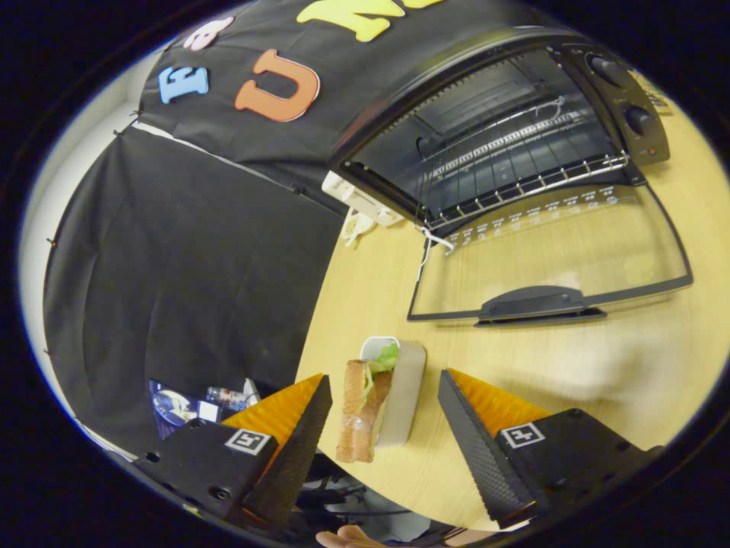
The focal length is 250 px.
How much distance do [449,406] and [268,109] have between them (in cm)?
85.8

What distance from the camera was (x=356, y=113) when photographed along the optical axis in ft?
1.767

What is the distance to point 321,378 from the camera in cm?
13.2

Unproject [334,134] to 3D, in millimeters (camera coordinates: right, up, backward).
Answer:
(-102, 481, -619)

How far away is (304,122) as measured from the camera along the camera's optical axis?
585mm

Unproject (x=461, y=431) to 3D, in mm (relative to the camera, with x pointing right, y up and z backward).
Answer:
(43, -85, -85)

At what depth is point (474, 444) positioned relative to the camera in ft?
0.219

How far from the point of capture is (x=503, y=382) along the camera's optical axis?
7.57 inches

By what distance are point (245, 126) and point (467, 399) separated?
920 mm

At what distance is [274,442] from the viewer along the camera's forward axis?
0.063 m

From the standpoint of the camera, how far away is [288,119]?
574mm

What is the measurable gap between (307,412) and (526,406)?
103 millimetres

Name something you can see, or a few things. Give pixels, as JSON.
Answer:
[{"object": "light wooden table", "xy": [617, 371]}, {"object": "white power strip", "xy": [359, 199]}, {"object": "small pale tray", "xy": [406, 393]}]

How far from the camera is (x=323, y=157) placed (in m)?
0.707
